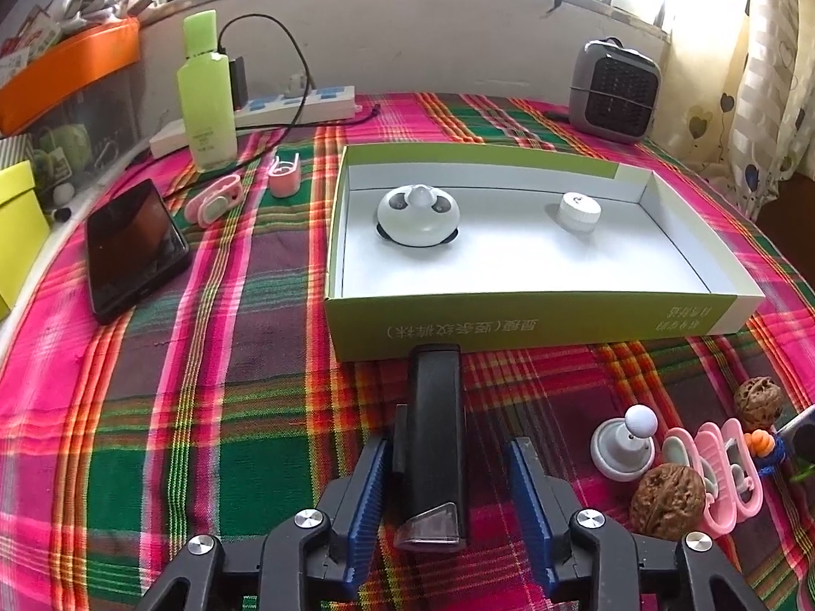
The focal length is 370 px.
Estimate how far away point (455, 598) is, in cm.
10.0
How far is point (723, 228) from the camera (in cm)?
29.0
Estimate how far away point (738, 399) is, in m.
0.144
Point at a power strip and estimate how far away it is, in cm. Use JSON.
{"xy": [279, 112], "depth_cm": 30.7}
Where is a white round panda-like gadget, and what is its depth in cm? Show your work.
Location: (416, 215)
Endpoints: (376, 216), (460, 216)
Size in the image = 460 - 376 = 84 px
Real size ≈ 4.6 cm
Depth = focal length * real size / size in the image = 370 * 4.6 / 84 = 20.3 cm
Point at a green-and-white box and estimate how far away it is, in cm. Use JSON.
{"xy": [526, 330], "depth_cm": 15.0}
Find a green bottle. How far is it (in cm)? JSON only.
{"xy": [206, 109], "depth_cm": 21.1}
